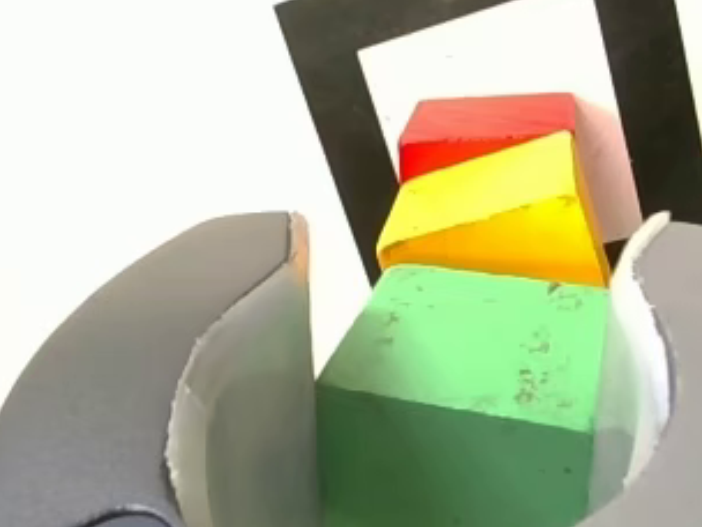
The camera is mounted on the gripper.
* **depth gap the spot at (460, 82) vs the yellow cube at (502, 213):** 7 centimeters
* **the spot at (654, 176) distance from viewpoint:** 24 centimeters
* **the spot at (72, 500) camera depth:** 7 centimeters
